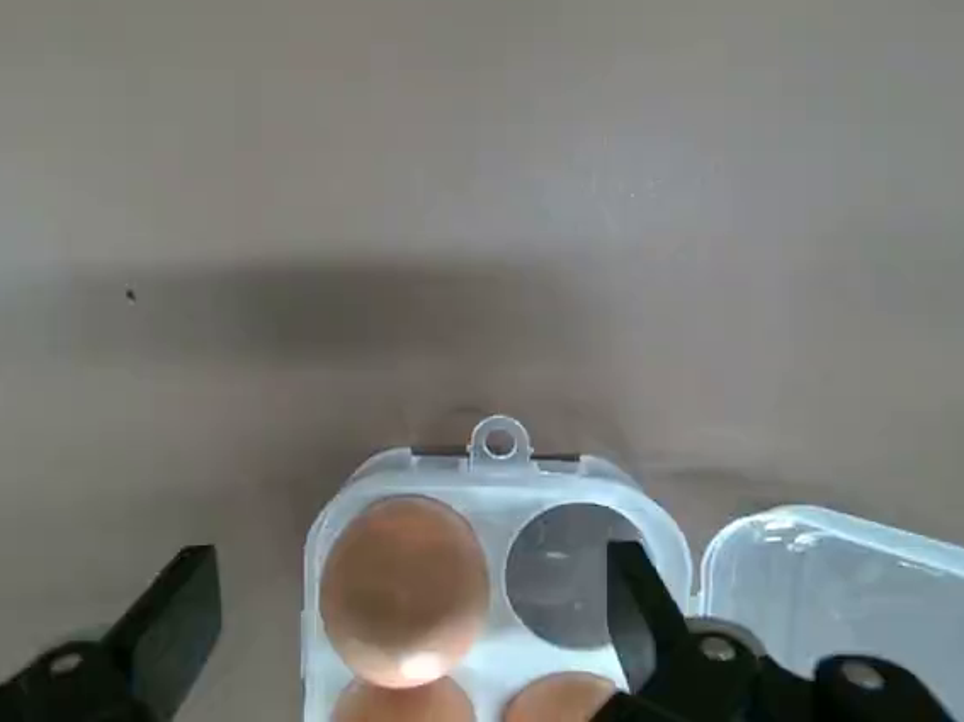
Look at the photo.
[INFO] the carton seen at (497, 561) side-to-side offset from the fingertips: Right 20 mm.
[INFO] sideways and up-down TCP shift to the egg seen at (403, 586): Left 4 mm and down 11 mm.
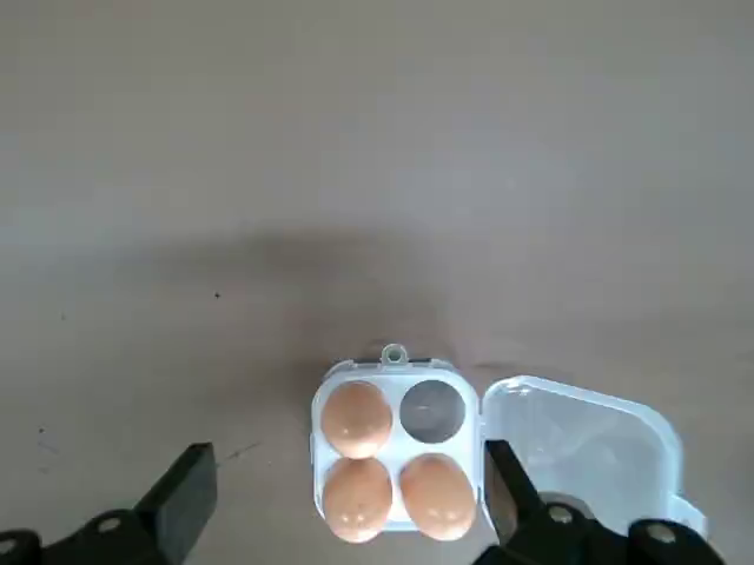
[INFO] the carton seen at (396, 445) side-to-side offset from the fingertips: Right 19 mm.
